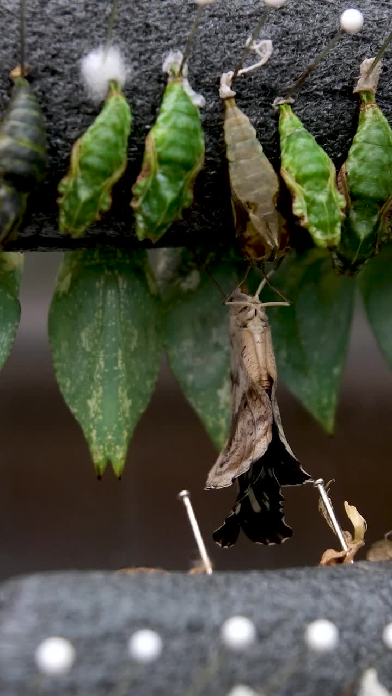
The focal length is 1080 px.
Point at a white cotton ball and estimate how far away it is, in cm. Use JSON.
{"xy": [102, 71], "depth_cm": 21.3}
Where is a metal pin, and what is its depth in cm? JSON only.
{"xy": [195, 529], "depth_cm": 20.9}
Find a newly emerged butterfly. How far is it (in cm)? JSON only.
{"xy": [255, 430], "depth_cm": 22.0}
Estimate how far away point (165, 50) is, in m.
0.218
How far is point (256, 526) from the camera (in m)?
0.223
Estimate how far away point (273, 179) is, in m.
0.215
